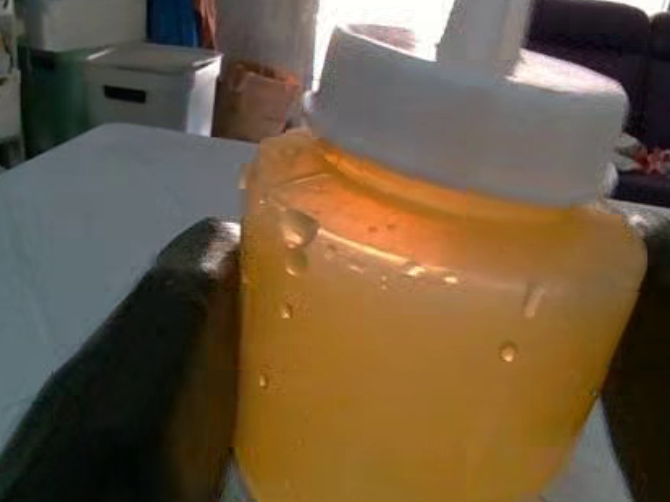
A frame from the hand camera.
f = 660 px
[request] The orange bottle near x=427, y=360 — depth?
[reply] 7 cm.
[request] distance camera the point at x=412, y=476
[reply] 8 cm.
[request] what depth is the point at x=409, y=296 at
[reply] 7 cm.
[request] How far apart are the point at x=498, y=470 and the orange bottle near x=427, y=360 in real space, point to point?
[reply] 2 cm.
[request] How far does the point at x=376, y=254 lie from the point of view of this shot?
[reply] 6 cm.
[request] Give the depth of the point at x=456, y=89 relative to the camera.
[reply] 6 cm.
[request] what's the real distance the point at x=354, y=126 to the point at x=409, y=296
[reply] 2 cm.
